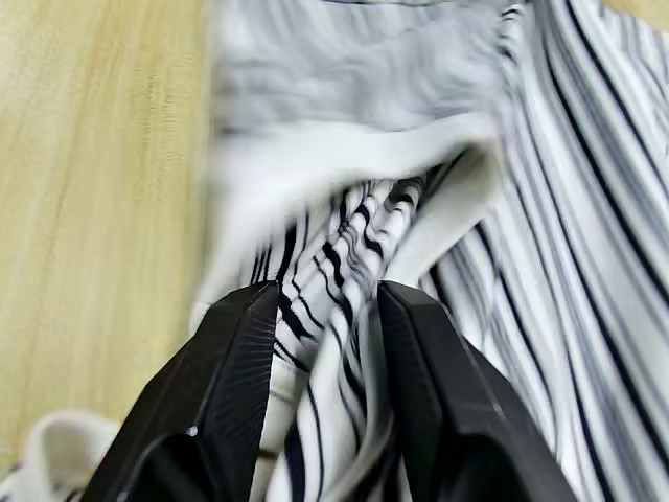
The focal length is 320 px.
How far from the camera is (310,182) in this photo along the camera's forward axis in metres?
0.10

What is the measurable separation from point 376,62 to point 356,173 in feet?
0.18

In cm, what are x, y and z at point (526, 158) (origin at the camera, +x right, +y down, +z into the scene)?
(8.1, -4.6, 13.4)

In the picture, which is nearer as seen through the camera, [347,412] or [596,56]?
[347,412]

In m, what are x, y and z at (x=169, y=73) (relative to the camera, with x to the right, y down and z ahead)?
(-0.066, -0.079, 0.129)

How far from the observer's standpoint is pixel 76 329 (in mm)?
99

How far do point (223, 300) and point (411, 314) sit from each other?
0.150 ft

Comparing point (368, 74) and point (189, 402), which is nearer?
point (189, 402)

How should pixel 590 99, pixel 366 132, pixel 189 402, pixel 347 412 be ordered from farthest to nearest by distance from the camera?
pixel 590 99 > pixel 366 132 > pixel 347 412 > pixel 189 402

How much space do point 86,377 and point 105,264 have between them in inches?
1.41

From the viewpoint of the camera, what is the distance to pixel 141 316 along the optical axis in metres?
0.10

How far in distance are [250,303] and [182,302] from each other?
41 millimetres

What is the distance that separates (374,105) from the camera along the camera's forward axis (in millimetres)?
117

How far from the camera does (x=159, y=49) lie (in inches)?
5.13

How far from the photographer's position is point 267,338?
0.09 metres

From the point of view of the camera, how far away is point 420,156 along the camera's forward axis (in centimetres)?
10.8

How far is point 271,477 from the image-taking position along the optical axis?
0.255 ft

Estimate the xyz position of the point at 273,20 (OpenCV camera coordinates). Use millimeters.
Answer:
(-24, -99, 126)

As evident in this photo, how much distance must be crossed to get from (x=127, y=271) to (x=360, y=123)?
3.73 inches

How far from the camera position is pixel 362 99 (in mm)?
117

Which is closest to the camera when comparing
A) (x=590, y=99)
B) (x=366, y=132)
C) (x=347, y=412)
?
(x=347, y=412)

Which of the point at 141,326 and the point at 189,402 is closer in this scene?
the point at 189,402
